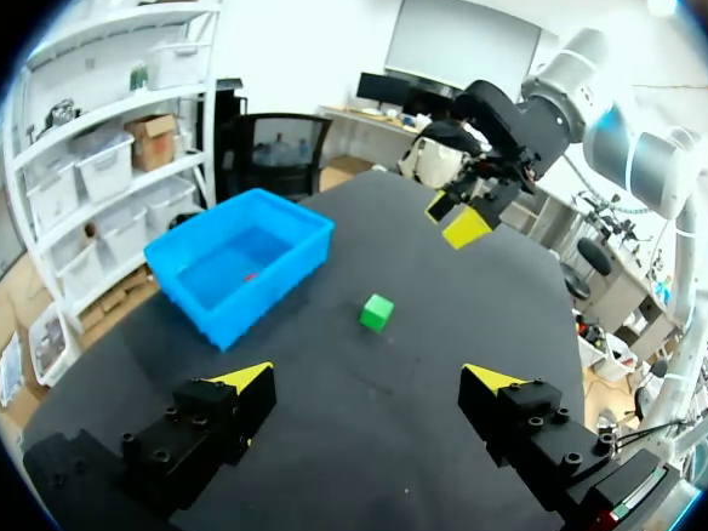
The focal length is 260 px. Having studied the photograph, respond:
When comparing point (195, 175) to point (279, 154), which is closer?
point (279, 154)

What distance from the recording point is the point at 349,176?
271.4 cm

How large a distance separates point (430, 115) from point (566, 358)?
289.4cm

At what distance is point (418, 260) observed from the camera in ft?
1.529

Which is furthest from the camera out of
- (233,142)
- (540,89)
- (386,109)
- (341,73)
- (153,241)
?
(386,109)

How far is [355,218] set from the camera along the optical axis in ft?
1.770

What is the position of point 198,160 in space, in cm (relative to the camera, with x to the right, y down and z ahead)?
(-86.7, -58.3, 114.2)

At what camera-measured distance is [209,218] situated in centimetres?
33.6

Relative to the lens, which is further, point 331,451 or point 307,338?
point 307,338

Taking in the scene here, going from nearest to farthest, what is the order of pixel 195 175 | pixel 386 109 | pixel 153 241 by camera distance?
pixel 153 241, pixel 195 175, pixel 386 109

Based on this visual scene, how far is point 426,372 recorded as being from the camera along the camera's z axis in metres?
0.286

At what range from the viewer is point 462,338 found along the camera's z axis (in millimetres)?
337

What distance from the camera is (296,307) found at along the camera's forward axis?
0.328m

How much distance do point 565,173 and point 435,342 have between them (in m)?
3.071

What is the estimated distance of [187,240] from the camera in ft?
1.026

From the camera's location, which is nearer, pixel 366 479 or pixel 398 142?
pixel 366 479

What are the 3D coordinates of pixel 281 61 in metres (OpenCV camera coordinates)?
(-0.666, -1.814, 1.669)

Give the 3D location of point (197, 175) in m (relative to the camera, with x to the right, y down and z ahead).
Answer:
(-0.993, -0.572, 1.322)

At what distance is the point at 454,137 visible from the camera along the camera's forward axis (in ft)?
5.560

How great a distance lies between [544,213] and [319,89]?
2850 mm

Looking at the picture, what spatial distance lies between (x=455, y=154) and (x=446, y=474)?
6.734ft

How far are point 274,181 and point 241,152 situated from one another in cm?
23.0

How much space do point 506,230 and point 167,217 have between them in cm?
158.1
